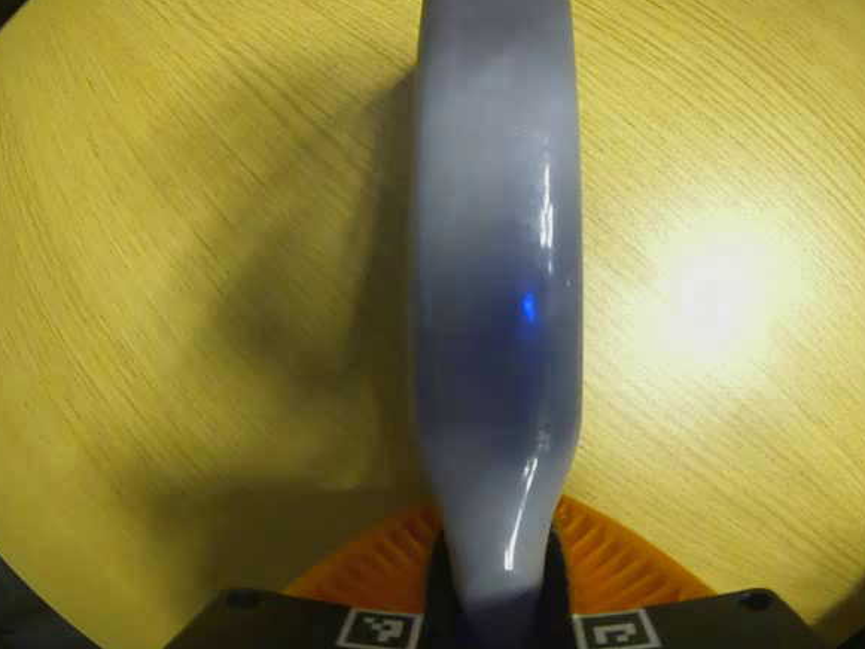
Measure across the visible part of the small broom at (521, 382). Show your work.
Actual size: about 3.5 cm
Opposite edges: (413, 382), (581, 382)
Apparent size = 581 - 413 = 168 px
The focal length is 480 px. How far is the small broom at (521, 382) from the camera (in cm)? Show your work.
Distance from the camera = focal length * actual size / apparent size = 480 * 3.5 / 168 = 10.0 cm
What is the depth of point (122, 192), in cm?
14.7
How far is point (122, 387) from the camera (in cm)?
14.6
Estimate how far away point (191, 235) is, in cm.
14.8
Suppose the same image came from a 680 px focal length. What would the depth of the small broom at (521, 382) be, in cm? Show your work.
Distance from the camera = focal length * actual size / apparent size = 680 * 3.5 / 168 = 14.2 cm
